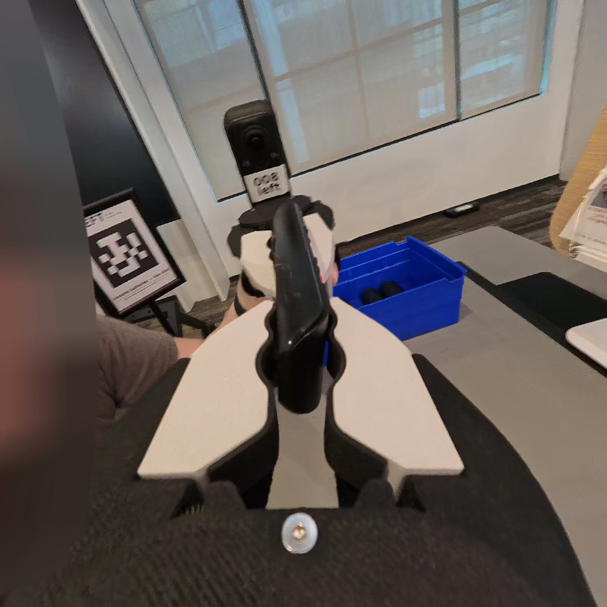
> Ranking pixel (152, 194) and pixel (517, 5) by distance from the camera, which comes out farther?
pixel (517, 5)
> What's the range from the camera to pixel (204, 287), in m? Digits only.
2.94
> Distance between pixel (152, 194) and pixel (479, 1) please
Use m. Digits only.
2.87
